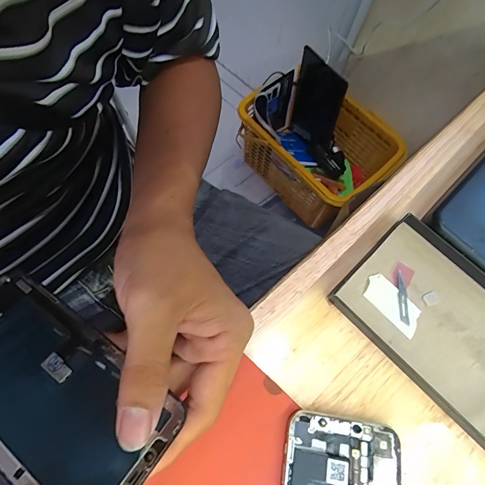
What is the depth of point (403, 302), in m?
0.25
